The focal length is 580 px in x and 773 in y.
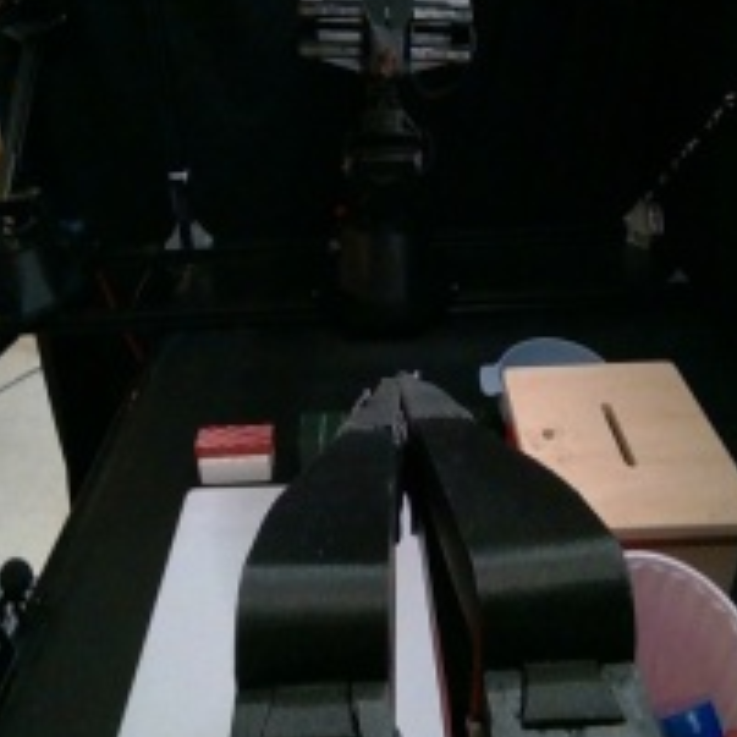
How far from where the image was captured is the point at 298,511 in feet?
0.281

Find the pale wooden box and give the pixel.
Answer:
[632,460]

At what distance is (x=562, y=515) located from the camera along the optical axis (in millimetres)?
82

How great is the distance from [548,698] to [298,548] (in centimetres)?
3.4

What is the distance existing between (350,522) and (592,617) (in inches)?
1.30

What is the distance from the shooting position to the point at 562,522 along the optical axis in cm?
8.0

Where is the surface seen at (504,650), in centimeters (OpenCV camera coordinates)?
(1.7, 2.6, 7.3)

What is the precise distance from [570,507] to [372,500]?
29 mm

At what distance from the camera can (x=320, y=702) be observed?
0.072 metres

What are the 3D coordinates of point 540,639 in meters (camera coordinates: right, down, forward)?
(0.021, 0.025, 0.072)

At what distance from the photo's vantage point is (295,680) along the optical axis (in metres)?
0.073

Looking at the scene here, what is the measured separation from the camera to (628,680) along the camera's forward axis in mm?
72

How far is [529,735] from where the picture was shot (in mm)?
69

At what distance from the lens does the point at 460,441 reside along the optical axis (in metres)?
0.103

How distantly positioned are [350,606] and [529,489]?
0.032m
